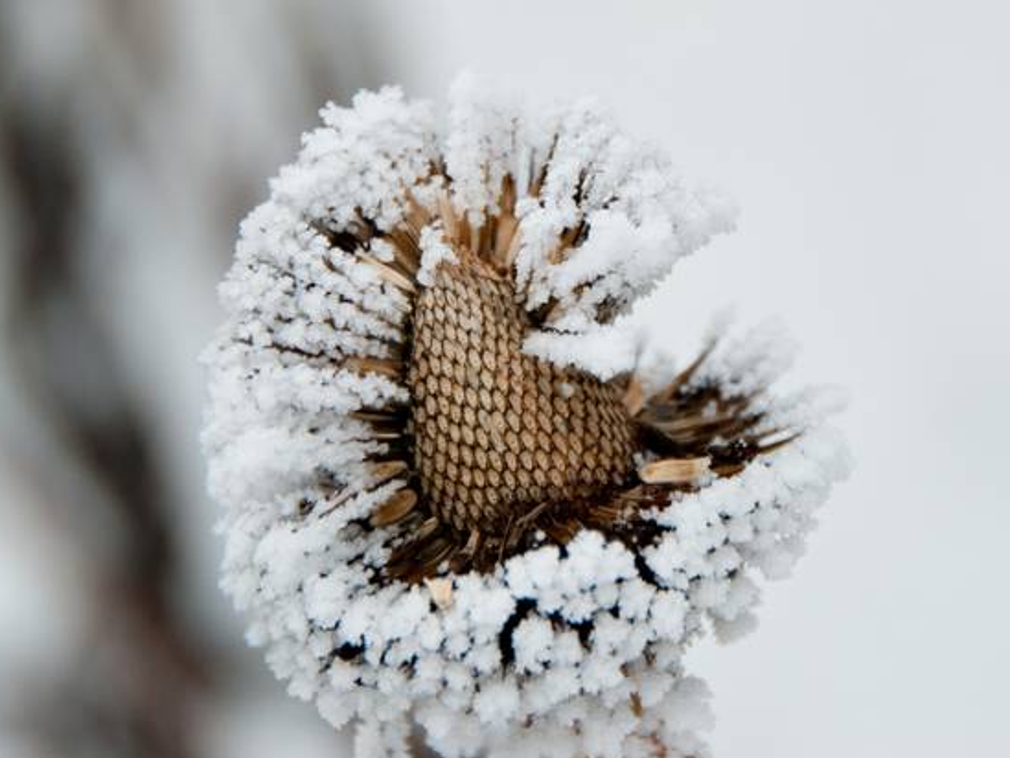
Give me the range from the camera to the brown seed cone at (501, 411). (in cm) 12.6 cm
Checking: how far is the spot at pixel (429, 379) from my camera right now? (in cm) 12.9 cm
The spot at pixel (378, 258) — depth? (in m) 0.132 m
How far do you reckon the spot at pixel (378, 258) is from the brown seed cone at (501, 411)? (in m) 0.015 m
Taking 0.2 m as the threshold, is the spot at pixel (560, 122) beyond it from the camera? nope
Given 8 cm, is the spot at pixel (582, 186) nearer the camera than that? nope
